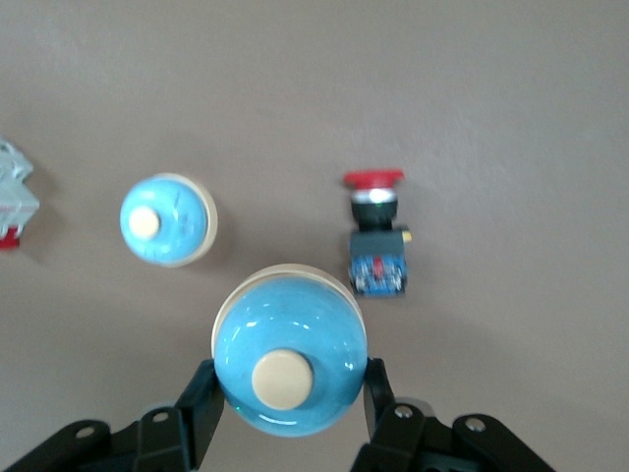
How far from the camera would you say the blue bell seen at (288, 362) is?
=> Roughly 0.120 m.
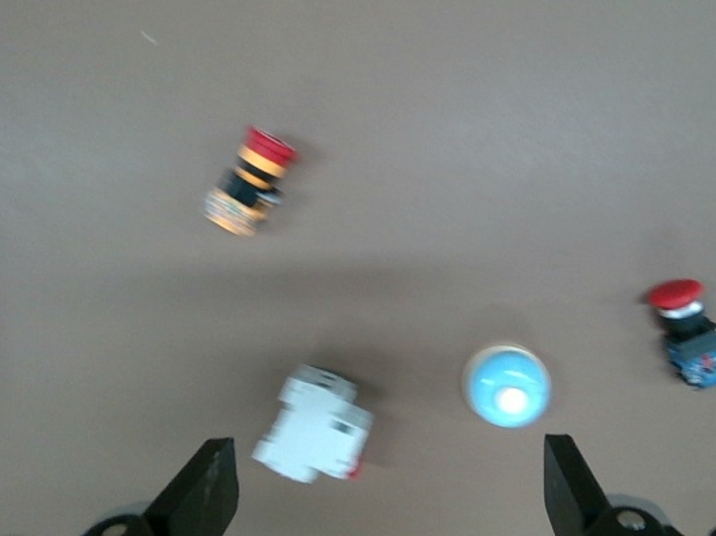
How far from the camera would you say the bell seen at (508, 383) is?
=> Roughly 0.384 m.
